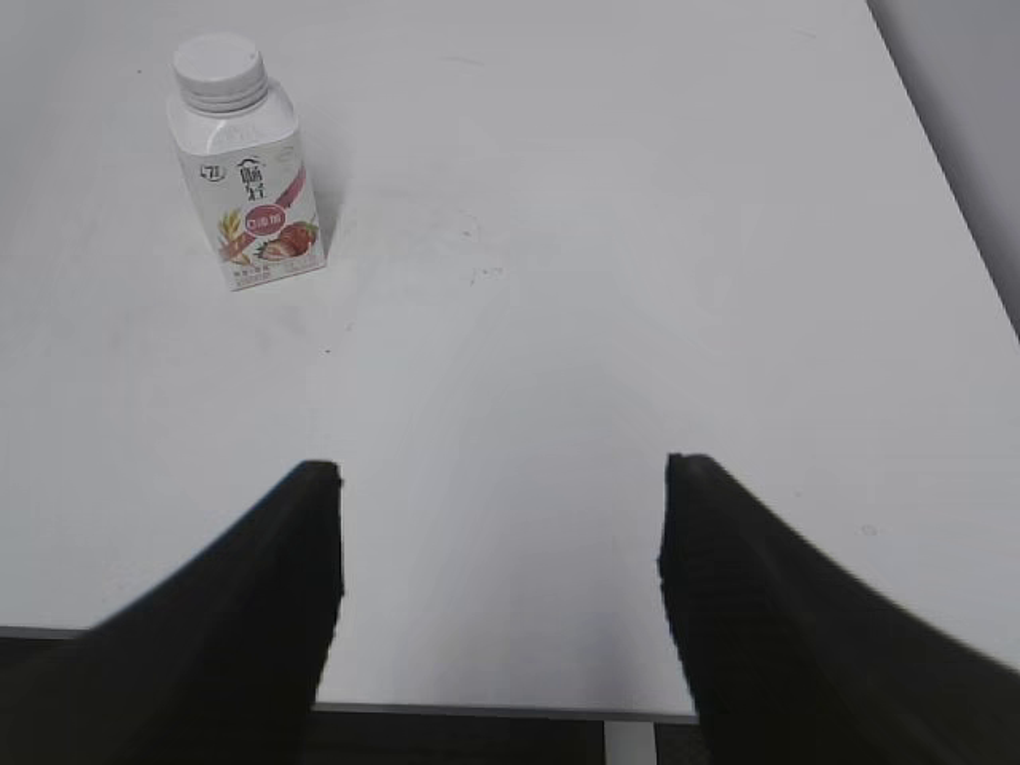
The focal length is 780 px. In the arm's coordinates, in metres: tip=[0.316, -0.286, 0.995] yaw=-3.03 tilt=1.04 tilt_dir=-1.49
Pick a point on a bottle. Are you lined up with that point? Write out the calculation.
Bottle: at (247, 198)
Going straight down, the gripper lands at: (466, 755)
Offset right in the image ≈ -0.111 m
Offset up in the image ≈ 0.232 m
Image right, in the arm's axes = (cos(yaw), sin(yaw)) = (cos(-3.03), sin(-3.03)) = (-0.994, -0.111)
Image up, in the arm's axes = (-sin(yaw), cos(yaw)) = (0.111, -0.994)
Move = offset right · image right + offset up · image up = -0.111 · (-0.994, -0.111) + 0.232 · (0.111, -0.994) = (0.136, -0.218) m
Target = tip + move = (0.316, -0.286) + (0.136, -0.218) = (0.452, -0.504) m
Distance to move = √(0.136² + (-0.218)²) = 0.257 m
Lined up (within 0.02 m)? 0.257 ≥ 0.02, so no
